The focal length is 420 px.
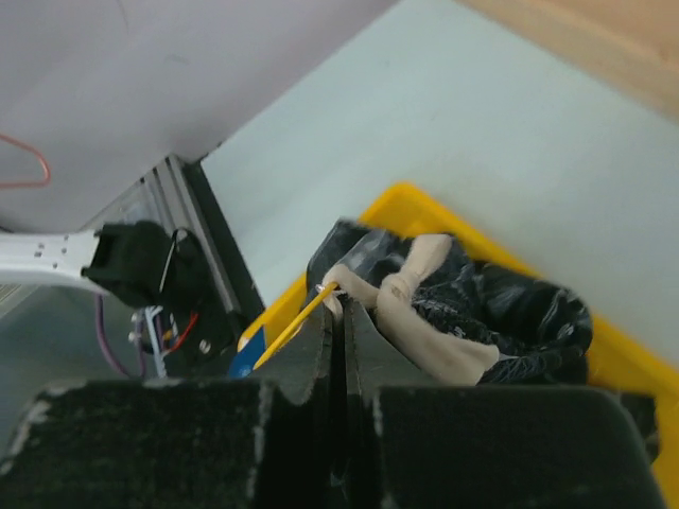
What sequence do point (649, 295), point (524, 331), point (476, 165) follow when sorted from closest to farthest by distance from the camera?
point (524, 331) → point (649, 295) → point (476, 165)

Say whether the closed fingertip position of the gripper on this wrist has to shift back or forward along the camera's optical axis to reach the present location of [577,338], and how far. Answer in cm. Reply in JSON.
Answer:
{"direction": "forward", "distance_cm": 13.8}

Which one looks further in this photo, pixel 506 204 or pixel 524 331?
pixel 506 204

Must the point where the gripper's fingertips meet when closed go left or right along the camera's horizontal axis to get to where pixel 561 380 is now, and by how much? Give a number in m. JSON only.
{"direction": "right", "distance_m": 0.151}

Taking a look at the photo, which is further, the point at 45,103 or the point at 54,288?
the point at 54,288

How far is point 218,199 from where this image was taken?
0.640 metres

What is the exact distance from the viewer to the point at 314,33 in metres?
0.699

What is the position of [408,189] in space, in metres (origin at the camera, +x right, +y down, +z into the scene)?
(0.066, -0.069, 0.425)

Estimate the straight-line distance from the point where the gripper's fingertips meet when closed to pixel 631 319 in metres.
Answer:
0.318

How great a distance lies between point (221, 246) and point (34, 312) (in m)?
0.407

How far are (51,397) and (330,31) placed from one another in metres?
0.783

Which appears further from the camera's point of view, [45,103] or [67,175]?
[67,175]

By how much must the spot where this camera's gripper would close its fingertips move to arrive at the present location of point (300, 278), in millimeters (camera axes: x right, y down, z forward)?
(-45, 5, 288)

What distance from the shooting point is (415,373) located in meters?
0.081

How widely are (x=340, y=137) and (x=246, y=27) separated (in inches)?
9.81

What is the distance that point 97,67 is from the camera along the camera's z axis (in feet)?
1.944

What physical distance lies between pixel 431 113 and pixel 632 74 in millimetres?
216

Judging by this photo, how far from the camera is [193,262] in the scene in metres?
0.554

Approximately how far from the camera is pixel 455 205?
18.28 inches

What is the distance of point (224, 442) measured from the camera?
31 mm

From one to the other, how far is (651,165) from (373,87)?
14.31 inches

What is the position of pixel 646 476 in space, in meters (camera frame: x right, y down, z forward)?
(0.022, 0.016, 0.030)

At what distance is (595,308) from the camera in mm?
363

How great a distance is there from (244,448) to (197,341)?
0.528m

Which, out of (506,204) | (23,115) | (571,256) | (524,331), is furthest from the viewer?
(23,115)

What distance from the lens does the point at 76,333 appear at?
64.5cm

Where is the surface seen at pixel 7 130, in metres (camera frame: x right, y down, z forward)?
(-0.491, -0.184, 0.599)
